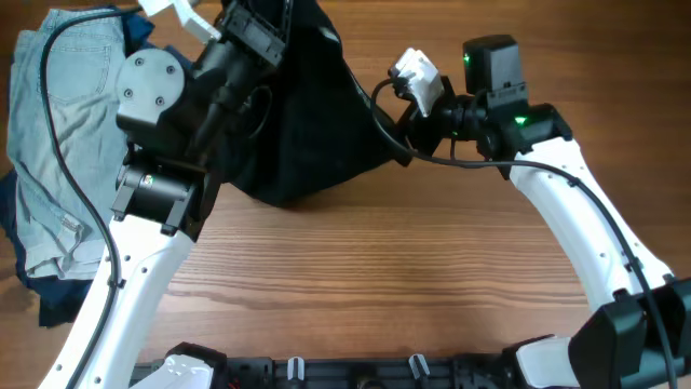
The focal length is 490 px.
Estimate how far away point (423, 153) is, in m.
0.678
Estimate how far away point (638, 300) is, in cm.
42.3
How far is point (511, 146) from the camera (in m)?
0.524
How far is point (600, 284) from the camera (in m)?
0.434
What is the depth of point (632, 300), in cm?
41.0
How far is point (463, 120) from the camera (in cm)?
62.7
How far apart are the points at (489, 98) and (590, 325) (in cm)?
26.8
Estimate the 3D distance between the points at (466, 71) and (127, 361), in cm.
47.7
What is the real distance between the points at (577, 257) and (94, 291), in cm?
43.8
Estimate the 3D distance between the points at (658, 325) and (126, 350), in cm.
47.8
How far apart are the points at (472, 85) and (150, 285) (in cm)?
42.1
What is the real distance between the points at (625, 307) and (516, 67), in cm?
28.6
